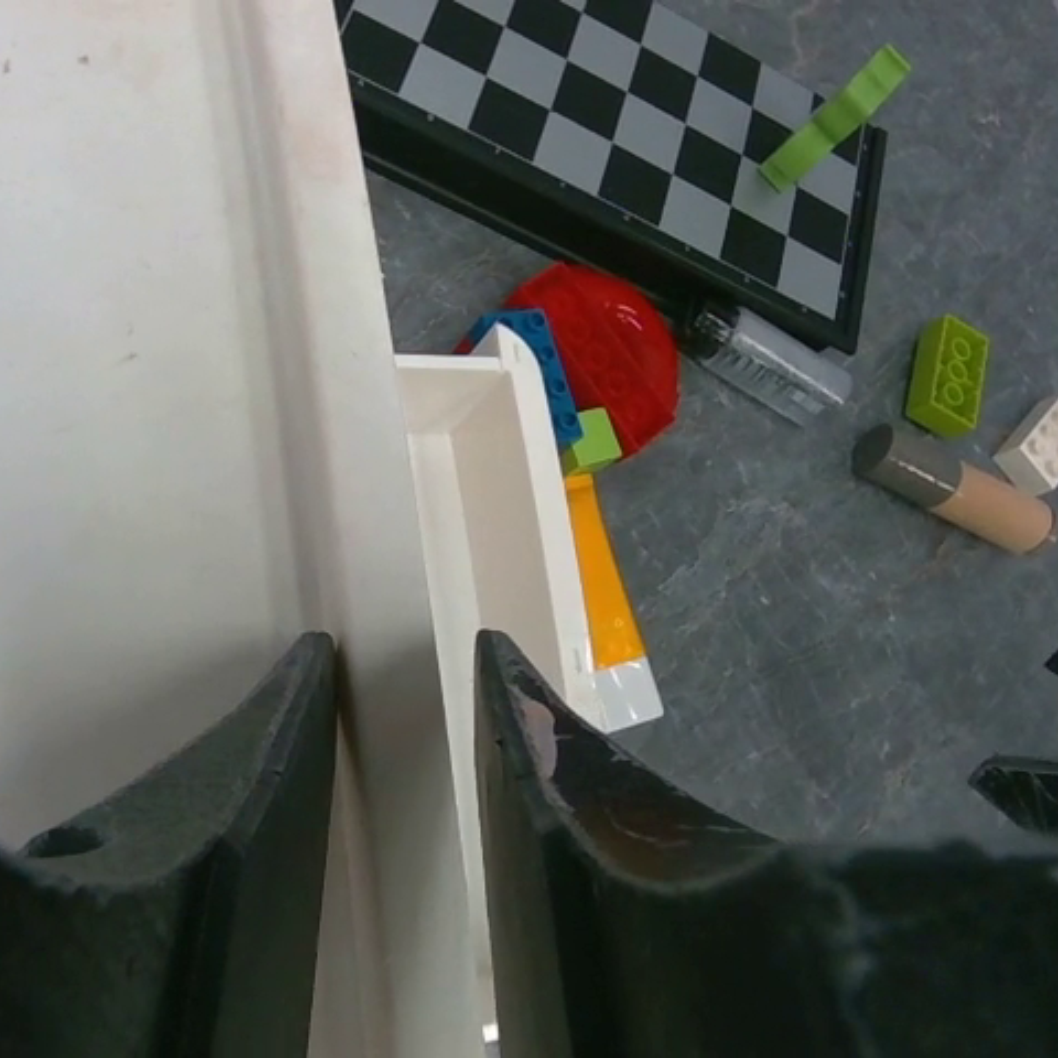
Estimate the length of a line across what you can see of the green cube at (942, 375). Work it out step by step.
True size ~ 4.1 cm
Opposite edges: (912, 370), (984, 382)
Size in the image = sqrt((984 - 912)**2 + (382 - 370)**2) = 73 px
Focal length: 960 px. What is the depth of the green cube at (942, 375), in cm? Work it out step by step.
Depth = focal length * true size / size in the image = 960 * 4.1 / 73 = 53.9 cm
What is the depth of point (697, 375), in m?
0.499
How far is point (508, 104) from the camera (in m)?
0.460
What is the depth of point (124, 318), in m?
0.162
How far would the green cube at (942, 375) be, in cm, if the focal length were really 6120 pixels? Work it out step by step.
Depth = focal length * true size / size in the image = 6120 * 4.1 / 73 = 343.7 cm
